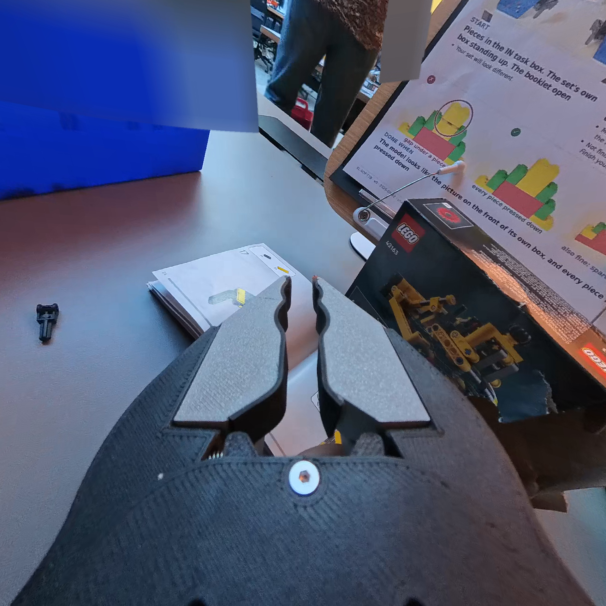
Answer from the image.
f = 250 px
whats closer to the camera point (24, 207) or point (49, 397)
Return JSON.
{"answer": "point (49, 397)"}
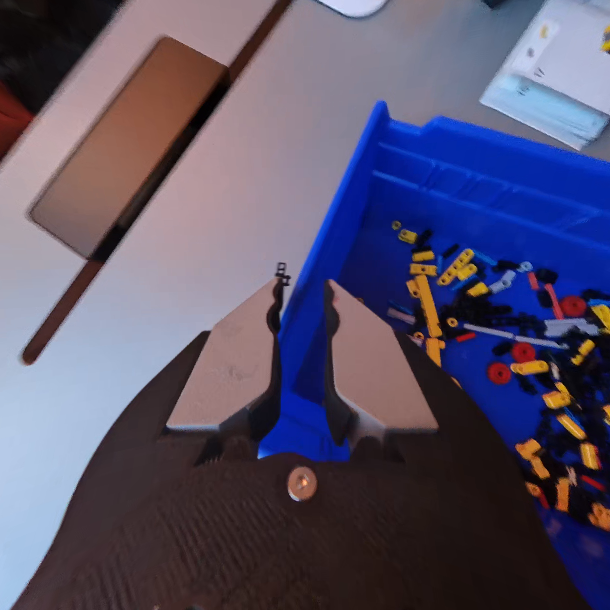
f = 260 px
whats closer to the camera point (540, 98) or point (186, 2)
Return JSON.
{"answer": "point (540, 98)"}
